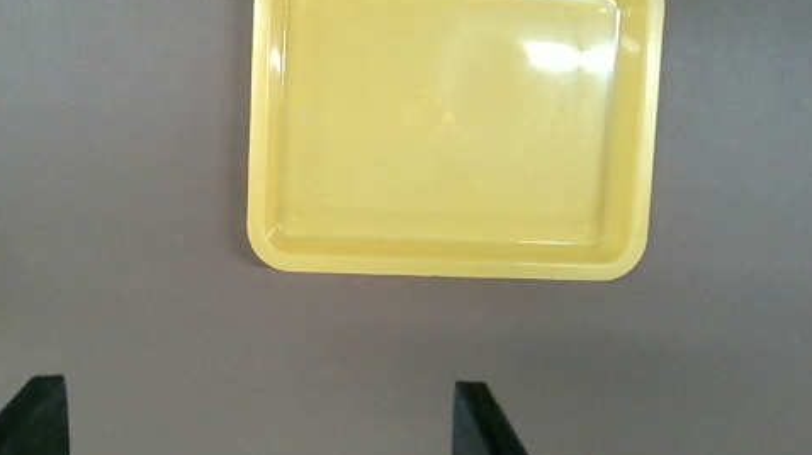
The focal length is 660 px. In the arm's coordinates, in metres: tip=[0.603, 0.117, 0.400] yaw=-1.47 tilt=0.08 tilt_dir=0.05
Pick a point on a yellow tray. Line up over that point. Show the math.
Yellow tray: pixel (451, 112)
Where the gripper would land: (291, 206)
Error right in the picture ~ 0.137 m
Error up in the picture ~ 0.078 m
Picture right, in the arm's axes = (cos(yaw), sin(yaw)) = (cos(-1.47), sin(-1.47)) = (0.101, -0.995)
Picture up, in the arm's axes = (-sin(yaw), cos(yaw)) = (0.995, 0.101)
Move = error right * picture right + error up * picture up = 0.137 * (0.101, -0.995) + 0.078 * (0.995, 0.101) = (0.091, -0.128) m
New position = tip + move = (0.603, 0.117) + (0.091, -0.128) = (0.694, -0.011) m
Distance to move = sqrt(0.091**2 + (-0.128)**2) = 0.157 m
Lined up to begin with (within 0.02 m)? 0.157 >= 0.02, so no
